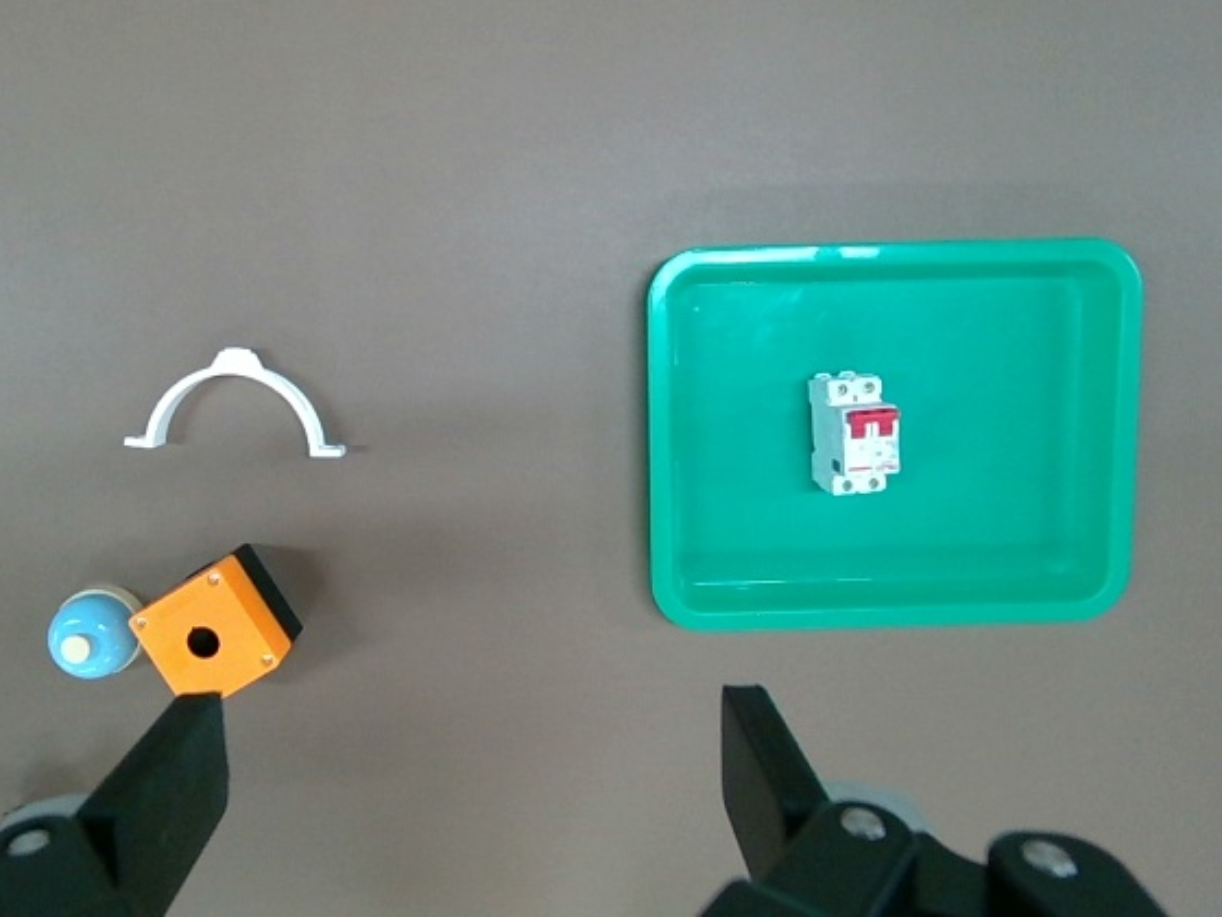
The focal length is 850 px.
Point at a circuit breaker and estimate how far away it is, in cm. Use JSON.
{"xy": [856, 424], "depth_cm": 53.0}
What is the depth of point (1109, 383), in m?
0.577
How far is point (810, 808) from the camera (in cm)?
11.2
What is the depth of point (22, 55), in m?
0.575
